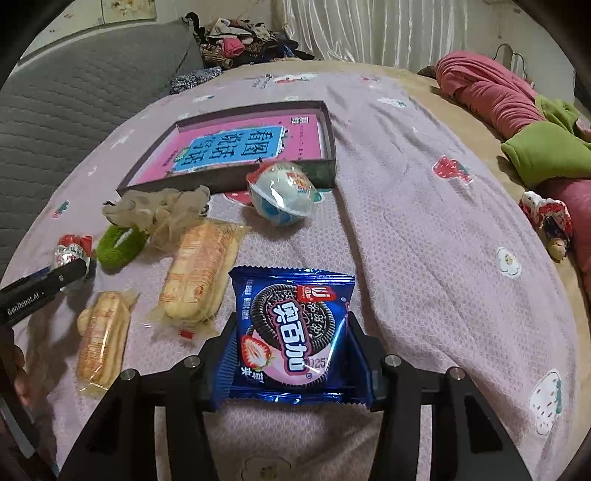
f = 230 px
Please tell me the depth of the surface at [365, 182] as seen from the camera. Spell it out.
twenty-three centimetres
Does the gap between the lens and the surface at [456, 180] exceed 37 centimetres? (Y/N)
N
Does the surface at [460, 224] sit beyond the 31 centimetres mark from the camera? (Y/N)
N
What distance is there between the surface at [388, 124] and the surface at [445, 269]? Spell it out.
thirty centimetres
